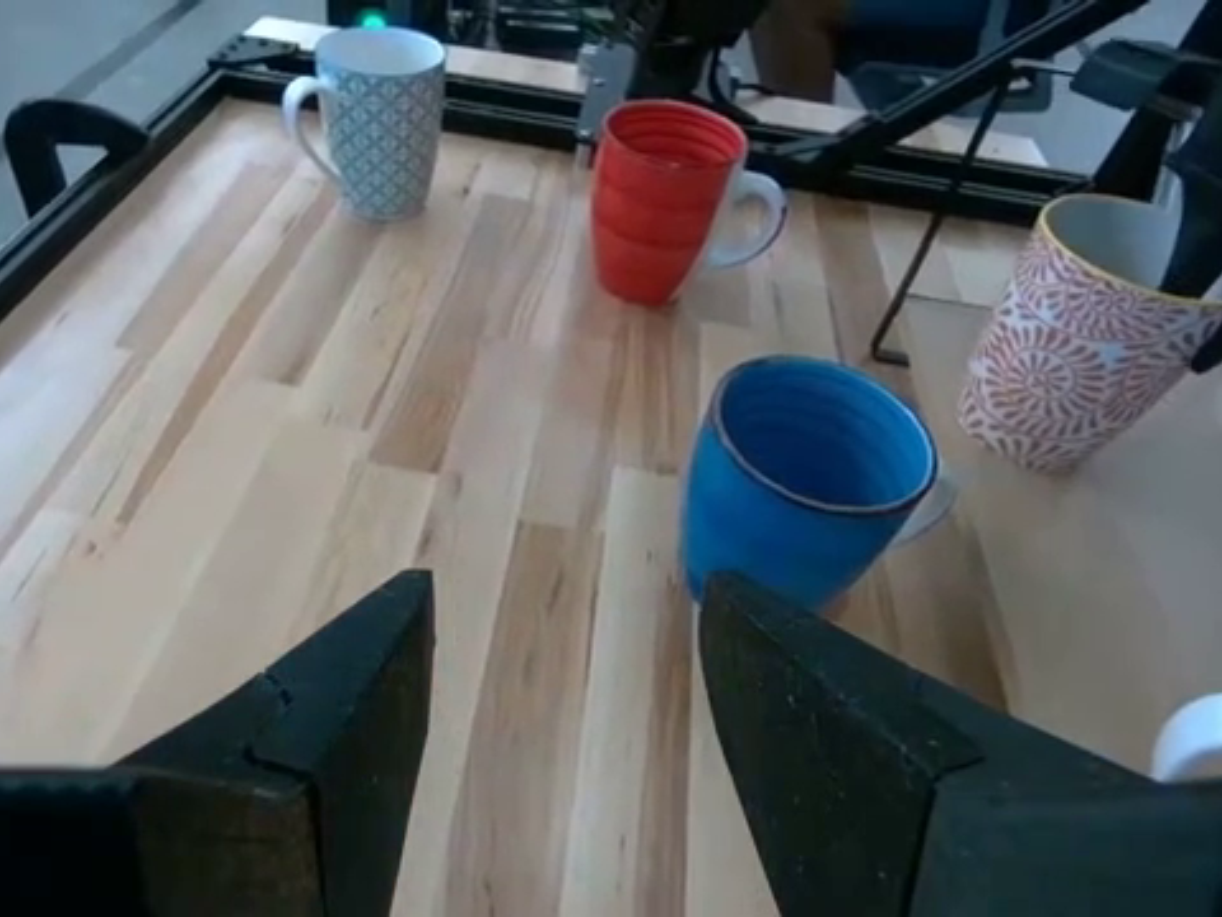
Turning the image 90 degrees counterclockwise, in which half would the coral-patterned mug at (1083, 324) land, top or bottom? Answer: Top.
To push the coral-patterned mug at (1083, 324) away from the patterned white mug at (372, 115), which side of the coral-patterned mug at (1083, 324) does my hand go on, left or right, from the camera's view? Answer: Left.
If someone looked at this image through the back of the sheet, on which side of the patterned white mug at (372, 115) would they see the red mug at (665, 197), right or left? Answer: Left.
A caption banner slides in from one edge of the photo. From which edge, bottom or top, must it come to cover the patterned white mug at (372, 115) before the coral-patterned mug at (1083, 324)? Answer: Top.
